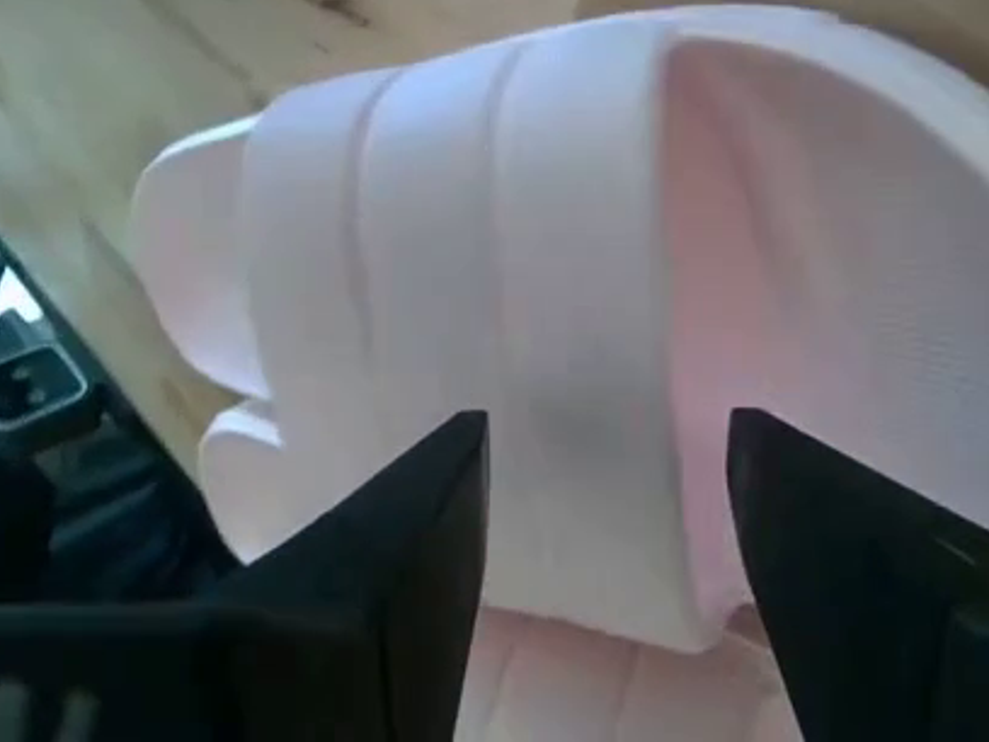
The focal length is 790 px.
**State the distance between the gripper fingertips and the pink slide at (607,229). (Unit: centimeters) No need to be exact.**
3 centimeters.

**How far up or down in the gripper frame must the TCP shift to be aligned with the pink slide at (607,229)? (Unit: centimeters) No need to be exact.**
Up by 3 centimeters.

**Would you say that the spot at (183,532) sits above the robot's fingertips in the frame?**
No.

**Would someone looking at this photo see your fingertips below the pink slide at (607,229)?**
Yes.

